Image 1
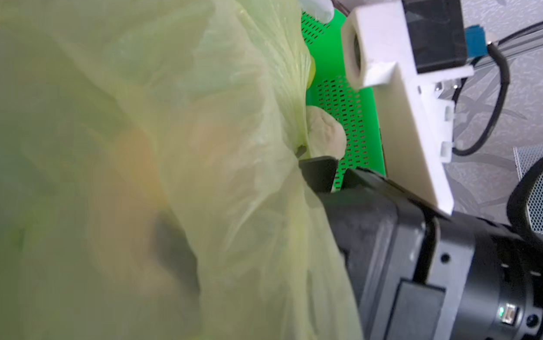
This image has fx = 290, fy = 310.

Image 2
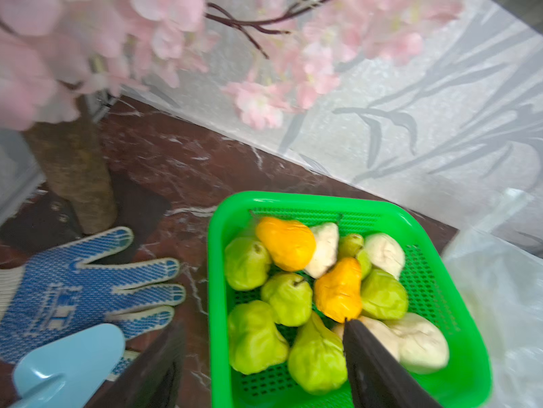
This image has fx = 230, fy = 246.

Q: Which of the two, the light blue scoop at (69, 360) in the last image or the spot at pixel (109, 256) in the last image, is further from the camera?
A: spot at pixel (109, 256) in the last image
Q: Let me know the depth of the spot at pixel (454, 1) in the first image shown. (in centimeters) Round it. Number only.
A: 11
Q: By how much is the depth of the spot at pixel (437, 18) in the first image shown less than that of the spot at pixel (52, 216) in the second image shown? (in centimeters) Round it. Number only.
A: 18
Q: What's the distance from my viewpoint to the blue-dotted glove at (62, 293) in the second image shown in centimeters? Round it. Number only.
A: 25
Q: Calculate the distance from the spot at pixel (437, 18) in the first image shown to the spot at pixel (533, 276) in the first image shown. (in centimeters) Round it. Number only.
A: 11
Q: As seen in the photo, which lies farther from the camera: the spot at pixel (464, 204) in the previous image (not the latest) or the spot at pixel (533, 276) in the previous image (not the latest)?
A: spot at pixel (464, 204) in the previous image (not the latest)
